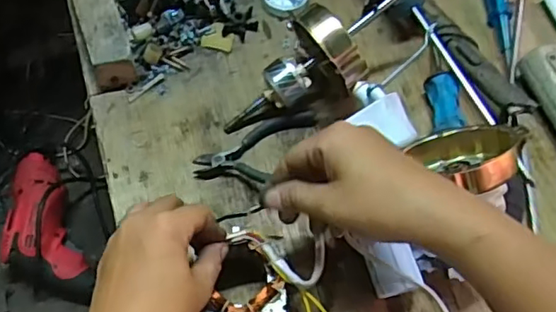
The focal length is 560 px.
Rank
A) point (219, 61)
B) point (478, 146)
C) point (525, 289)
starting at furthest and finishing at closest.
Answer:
point (219, 61) → point (478, 146) → point (525, 289)

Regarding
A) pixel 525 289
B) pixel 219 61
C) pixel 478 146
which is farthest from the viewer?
pixel 219 61

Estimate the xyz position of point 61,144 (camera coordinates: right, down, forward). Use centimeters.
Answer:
(-34.4, -1.9, 85.6)

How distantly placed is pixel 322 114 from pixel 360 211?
0.217 meters

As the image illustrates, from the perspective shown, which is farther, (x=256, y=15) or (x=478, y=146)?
(x=256, y=15)

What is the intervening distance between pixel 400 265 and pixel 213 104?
22.4 centimetres

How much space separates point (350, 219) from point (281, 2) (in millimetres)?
320

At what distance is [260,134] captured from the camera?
0.512 m

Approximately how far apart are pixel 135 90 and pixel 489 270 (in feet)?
1.162

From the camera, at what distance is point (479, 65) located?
1.762ft

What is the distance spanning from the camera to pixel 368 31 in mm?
599

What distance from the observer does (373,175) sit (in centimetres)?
33.5

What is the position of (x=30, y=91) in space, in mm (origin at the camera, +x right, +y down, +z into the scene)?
(-405, -106, 882)

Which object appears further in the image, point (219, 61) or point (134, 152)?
point (219, 61)

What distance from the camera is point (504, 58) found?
57.6 centimetres

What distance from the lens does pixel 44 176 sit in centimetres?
77.3

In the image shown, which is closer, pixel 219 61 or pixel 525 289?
pixel 525 289

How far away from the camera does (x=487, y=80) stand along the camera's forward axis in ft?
1.748

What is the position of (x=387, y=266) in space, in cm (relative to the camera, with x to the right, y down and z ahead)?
(7.9, 8.4, 43.2)

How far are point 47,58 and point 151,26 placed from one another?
417 millimetres

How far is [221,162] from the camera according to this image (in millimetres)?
493

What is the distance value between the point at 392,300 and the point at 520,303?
154mm

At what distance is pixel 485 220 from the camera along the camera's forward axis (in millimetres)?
318
